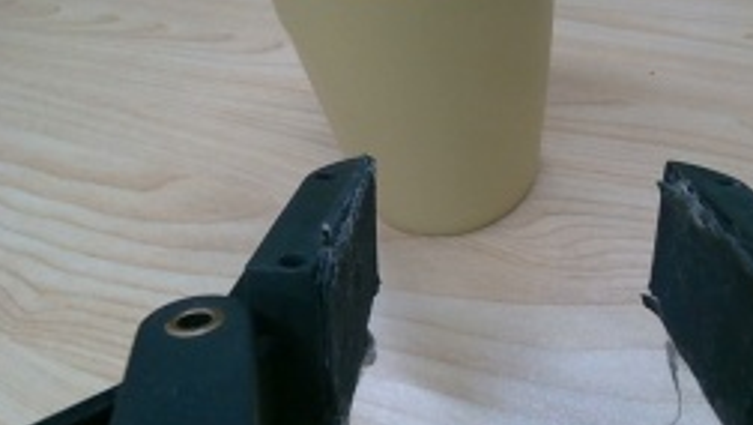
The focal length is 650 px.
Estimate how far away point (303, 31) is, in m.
0.176
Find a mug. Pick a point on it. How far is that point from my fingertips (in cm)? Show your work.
Where the fingertips would meet: at (516, 226), depth ~ 11.2 cm
Mug: at (431, 55), depth ~ 16.9 cm
Ahead = object depth - fingertip depth = 16.9 - 11.2 = 5.7 cm
Right of the fingertips ~ -1.7 cm
Down from the fingertips ~ -4.1 cm
Total distance = sqrt(ahead**2 + right**2 + down**2) = sqrt(5.7**2 + (-1.7)**2 + (-4.1)**2) = 7.2 cm
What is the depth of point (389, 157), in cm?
20.2
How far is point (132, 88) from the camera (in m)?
0.320
